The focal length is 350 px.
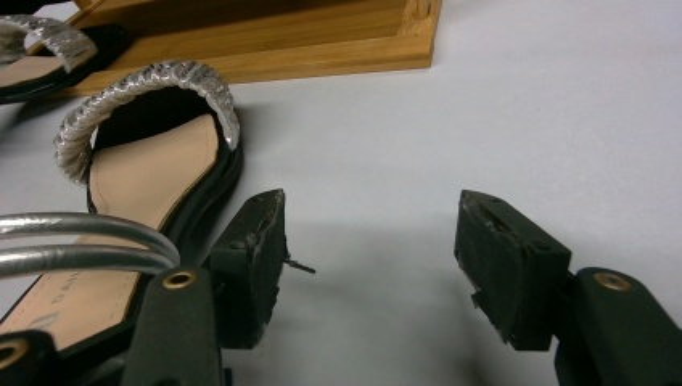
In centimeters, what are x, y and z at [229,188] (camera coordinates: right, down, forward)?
(-5.5, -0.2, 17.2)

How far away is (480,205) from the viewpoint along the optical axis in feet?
0.284

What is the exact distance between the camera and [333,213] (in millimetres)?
146

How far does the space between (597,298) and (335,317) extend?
79mm

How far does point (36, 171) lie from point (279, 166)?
0.622 feet

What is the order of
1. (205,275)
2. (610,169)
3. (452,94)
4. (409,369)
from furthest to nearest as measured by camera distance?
(452,94), (610,169), (409,369), (205,275)

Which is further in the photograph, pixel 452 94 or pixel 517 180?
pixel 452 94

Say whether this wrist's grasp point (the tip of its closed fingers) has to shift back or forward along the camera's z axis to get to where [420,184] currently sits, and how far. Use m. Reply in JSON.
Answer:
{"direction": "forward", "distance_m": 0.031}

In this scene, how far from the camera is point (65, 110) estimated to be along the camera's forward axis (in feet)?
0.938

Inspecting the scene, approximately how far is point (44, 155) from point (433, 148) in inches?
10.64

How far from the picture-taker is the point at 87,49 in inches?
11.67

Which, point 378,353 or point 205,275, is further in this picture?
point 378,353

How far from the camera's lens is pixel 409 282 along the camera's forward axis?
11.9 centimetres

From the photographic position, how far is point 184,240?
0.126m

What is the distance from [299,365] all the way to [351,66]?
15.8 cm

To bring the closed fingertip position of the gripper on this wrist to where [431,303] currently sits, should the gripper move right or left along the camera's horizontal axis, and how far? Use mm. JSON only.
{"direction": "right", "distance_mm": 21}

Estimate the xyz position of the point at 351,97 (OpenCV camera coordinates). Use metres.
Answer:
(0.006, -0.052, 0.191)

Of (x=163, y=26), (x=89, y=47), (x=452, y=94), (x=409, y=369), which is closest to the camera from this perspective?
(x=409, y=369)

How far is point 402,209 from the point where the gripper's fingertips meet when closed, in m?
0.030

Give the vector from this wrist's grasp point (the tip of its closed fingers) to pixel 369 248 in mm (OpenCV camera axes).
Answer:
(2, 14, 19)

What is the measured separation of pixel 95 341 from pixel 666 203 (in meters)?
0.158

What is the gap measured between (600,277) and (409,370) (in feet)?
0.199

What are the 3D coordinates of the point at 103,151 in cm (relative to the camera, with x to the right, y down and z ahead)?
(-13.5, -2.3, 19.8)

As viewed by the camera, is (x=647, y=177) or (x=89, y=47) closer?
(x=647, y=177)

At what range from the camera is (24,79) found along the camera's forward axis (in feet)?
0.907

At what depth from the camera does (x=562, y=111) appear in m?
0.146

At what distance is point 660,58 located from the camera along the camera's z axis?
15.0cm
